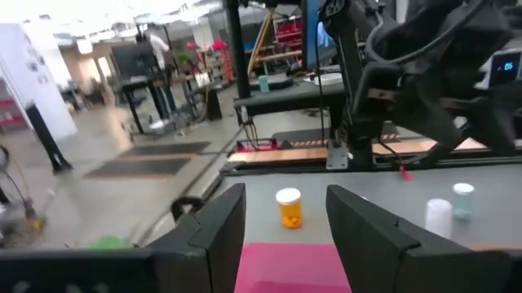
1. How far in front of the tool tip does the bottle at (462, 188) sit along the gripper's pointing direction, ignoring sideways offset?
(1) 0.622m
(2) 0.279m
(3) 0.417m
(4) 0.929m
(2) 0.279m
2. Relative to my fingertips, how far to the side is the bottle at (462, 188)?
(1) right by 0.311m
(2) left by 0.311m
(1) right by 0.311m
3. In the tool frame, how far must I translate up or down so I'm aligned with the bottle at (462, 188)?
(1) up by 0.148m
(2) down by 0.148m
(2) down by 0.148m
